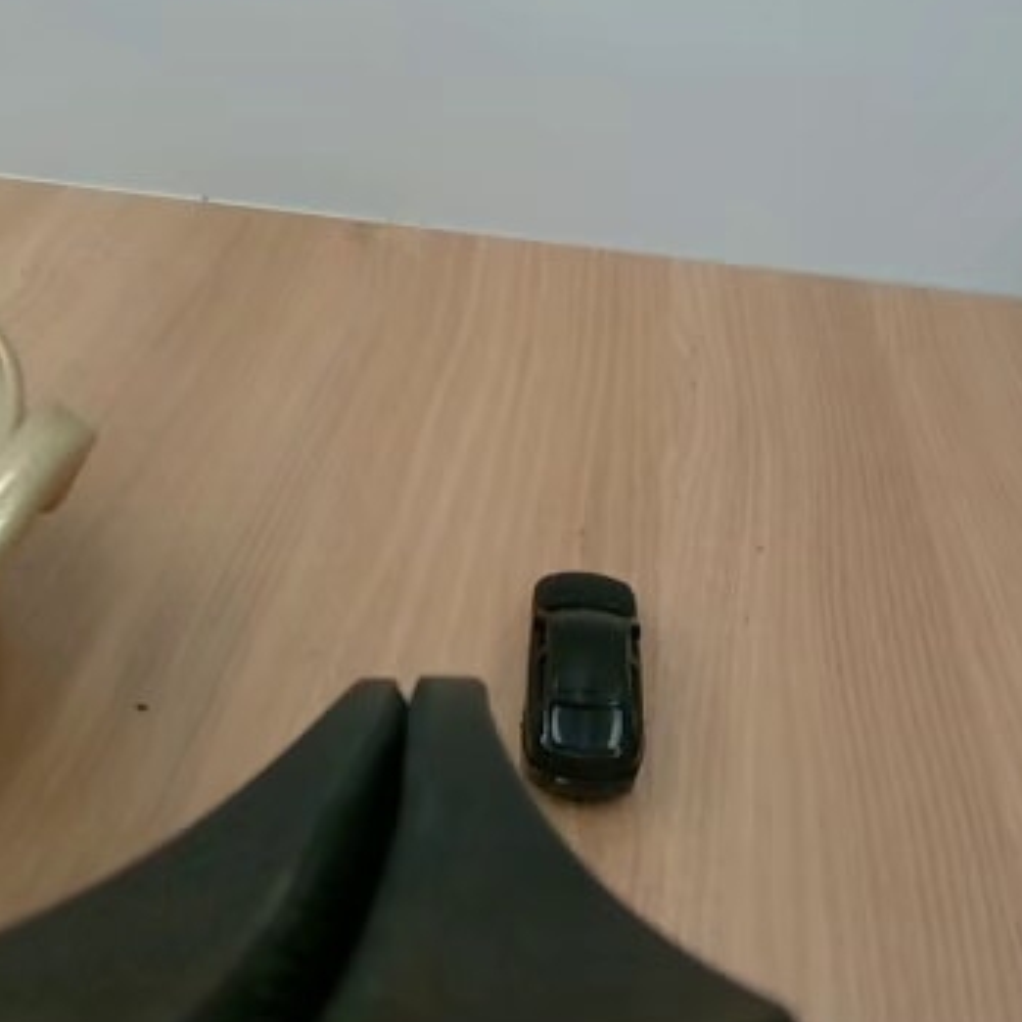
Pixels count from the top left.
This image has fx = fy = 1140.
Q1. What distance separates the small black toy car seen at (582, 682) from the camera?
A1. 0.260 metres

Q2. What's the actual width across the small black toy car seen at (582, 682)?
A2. 0.026 metres

